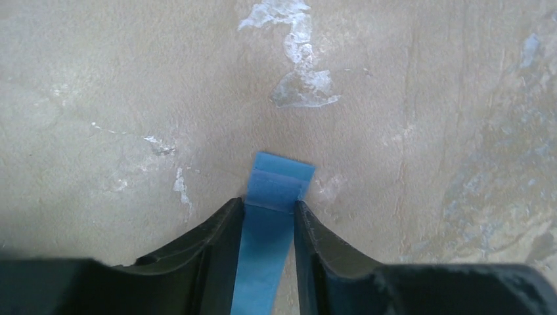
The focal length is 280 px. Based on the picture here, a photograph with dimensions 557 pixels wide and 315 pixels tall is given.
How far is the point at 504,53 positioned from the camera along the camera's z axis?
0.139 m

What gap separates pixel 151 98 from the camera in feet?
0.452

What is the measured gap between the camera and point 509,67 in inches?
5.56

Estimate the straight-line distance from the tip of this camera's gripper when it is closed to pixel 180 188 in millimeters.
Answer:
47

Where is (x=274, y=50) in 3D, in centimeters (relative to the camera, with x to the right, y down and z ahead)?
(-0.4, -5.2, 13.5)

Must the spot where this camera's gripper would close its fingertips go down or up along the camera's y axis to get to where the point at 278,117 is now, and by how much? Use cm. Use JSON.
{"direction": "up", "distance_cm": 4.5}

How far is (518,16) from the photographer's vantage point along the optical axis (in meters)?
0.136

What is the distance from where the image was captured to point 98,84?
0.135 metres

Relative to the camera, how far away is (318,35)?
0.134 metres

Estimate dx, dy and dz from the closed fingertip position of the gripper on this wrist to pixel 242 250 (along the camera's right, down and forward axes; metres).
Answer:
(-0.014, 0.026, 0.008)

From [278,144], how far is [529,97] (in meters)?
0.132

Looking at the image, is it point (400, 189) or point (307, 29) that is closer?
point (307, 29)

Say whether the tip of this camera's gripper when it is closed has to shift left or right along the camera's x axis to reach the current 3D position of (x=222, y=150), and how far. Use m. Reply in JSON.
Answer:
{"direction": "left", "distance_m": 0.023}

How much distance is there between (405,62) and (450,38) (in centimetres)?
2.5

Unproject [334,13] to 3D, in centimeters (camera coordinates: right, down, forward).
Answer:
(2.4, -6.8, 13.2)

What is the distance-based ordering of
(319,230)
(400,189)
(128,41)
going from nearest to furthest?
(319,230), (128,41), (400,189)

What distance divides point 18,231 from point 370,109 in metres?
0.197

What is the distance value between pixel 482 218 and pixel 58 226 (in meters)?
0.235

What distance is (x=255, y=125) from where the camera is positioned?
143 mm

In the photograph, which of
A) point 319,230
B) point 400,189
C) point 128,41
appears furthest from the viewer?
point 400,189

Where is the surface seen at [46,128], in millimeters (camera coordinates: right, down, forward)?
(-117, -15, 139)

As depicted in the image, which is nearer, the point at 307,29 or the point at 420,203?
the point at 307,29

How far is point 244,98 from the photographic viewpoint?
0.140 meters

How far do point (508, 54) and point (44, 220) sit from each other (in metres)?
0.254

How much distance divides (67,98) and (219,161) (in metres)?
0.079

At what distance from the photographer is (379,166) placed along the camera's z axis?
150 millimetres

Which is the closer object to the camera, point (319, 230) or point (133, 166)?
point (319, 230)
